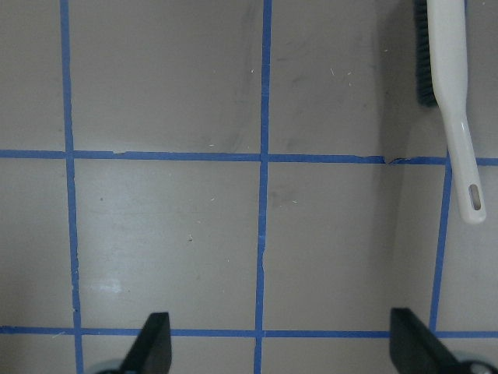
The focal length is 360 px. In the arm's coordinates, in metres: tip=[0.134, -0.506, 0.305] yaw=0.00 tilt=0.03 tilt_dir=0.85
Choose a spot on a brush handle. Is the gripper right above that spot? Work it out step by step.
Brush handle: pixel (445, 13)
Going straight down, the gripper lands at: (256, 214)
Error right in the image ≈ 0.206 m
Error up in the image ≈ 0.222 m
Image right, in the arm's axes = (cos(yaw), sin(yaw)) = (cos(0.00), sin(0.00)) = (1.000, 0.000)
Image up, in the arm's axes = (-sin(yaw), cos(yaw)) = (0.000, 1.000)
Move = error right × image right + error up × image up = 0.206 × (1.000, 0.000) + 0.222 × (0.000, 1.000) = (0.206, 0.222) m
Target = tip + move = (0.134, -0.506) + (0.206, 0.222) = (0.340, -0.284) m
Length of the move = √(0.206² + 0.222²) = 0.303 m
Lined up (within 0.02 m)? 0.303 ≥ 0.02, so no
